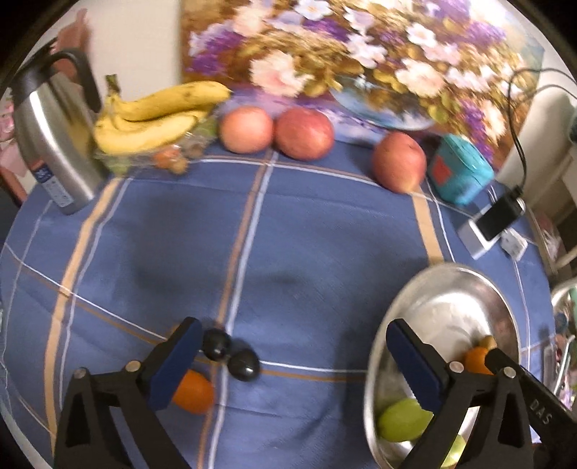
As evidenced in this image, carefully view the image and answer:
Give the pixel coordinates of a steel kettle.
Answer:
(53, 134)

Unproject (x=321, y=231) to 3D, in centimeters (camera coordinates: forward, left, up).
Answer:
(22.1, -3.0, 2.2)

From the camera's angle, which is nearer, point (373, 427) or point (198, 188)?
point (373, 427)

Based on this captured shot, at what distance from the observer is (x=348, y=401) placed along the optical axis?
0.149 m

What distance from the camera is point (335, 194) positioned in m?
0.246

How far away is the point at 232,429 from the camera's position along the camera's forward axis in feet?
0.433

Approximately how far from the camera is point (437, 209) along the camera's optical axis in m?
0.257

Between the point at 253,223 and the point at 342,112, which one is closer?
the point at 253,223

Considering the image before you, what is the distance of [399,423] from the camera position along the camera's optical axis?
0.116 meters

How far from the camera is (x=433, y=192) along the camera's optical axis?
10.83 inches

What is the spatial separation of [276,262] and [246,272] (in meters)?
0.029

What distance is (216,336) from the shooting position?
153mm

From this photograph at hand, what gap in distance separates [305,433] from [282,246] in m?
0.170

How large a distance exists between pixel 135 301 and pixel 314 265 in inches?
7.00

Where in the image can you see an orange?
(192, 392)

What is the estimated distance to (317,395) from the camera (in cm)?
15.2

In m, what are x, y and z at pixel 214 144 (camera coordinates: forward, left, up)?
(0.278, 0.111, 0.156)

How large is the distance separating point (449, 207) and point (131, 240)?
422 millimetres

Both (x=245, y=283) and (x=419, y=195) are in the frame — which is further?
(x=419, y=195)

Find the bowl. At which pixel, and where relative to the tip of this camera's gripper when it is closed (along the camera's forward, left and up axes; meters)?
(375, 361), offset (0.008, -0.061, -0.043)
